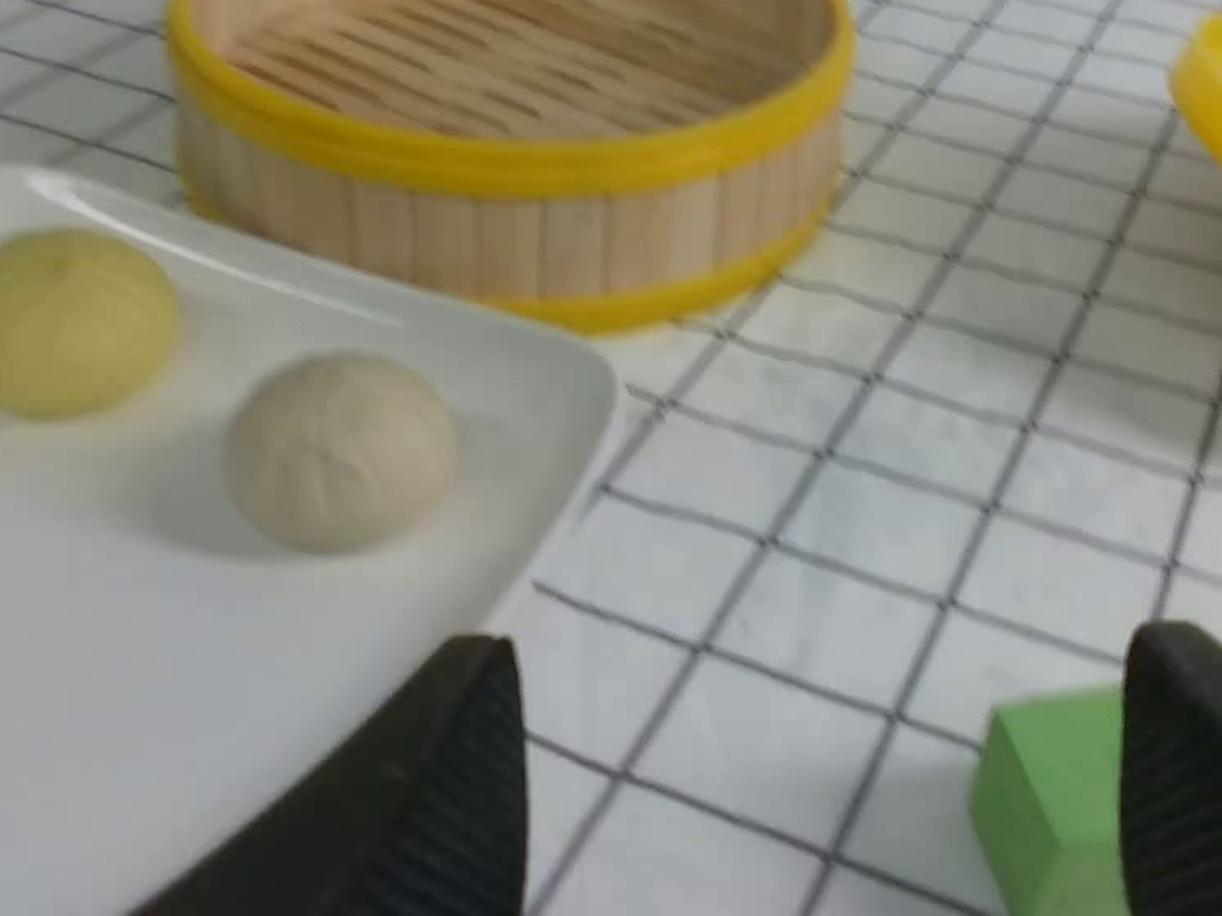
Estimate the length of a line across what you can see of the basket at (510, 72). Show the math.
Physical span: about 20.2 cm
Edges: (172, 57), (837, 139)
Span in the image = sqrt((837 - 172)^2 + (139 - 57)^2) = 670 px
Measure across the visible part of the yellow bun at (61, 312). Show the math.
Physical span: about 4.9 cm
Edges: (61, 230), (61, 417)
Span in the image = 417 - 230 = 187 px
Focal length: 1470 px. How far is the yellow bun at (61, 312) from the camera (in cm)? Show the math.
Distance = focal length * physical span / span in the image = 1470 * 4.9 / 187 = 38.5 cm
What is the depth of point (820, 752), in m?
0.320
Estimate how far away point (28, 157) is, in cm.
50.1
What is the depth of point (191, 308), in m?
0.424
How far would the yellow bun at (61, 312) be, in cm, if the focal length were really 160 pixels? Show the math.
Distance = focal length * physical span / span in the image = 160 * 4.9 / 187 = 4.2 cm
